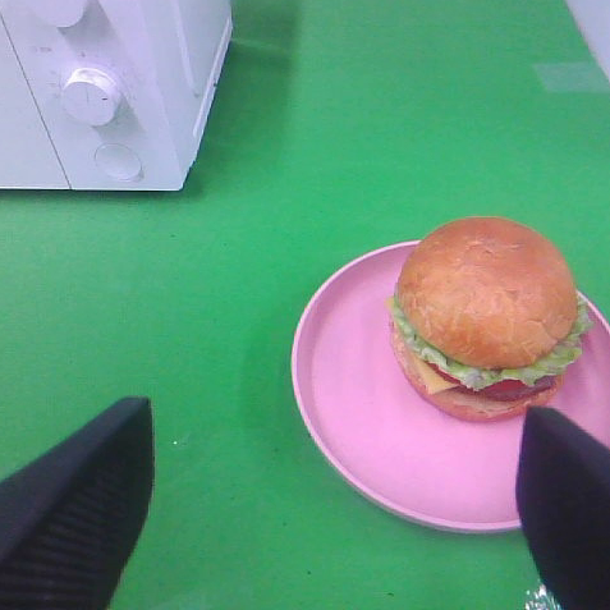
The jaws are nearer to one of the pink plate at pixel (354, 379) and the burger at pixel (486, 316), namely the burger.
